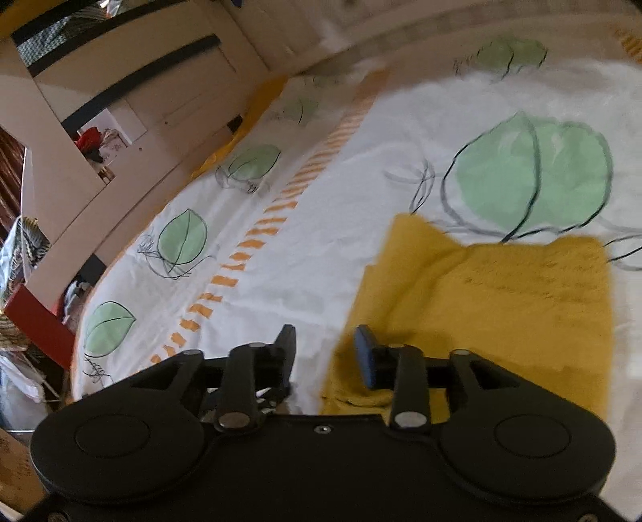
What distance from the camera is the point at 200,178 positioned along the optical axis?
72.7 centimetres

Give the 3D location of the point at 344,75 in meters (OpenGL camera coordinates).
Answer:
(0.068, 0.670, -0.923)

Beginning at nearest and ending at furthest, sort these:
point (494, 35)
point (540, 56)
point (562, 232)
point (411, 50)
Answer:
point (562, 232), point (540, 56), point (494, 35), point (411, 50)

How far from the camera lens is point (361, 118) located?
676 millimetres

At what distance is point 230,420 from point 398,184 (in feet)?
1.346

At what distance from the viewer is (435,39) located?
0.738 metres

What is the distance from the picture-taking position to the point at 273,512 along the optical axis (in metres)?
0.033

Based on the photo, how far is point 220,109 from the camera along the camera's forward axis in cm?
99.4

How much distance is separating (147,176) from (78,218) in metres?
0.268

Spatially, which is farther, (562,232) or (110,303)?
(110,303)

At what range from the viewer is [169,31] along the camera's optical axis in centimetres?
76.5

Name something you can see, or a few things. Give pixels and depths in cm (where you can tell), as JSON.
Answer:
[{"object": "cupboard", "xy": [133, 100], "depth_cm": 74.0}, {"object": "garment", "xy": [502, 305]}]

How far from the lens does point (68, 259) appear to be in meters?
0.612

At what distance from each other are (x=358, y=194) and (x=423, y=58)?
2.201 ft

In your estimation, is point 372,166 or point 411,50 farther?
point 411,50

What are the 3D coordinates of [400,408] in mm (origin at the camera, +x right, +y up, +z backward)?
(17, -33, -61)

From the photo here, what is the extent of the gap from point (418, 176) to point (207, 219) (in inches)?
18.18

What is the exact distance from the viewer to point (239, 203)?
659mm
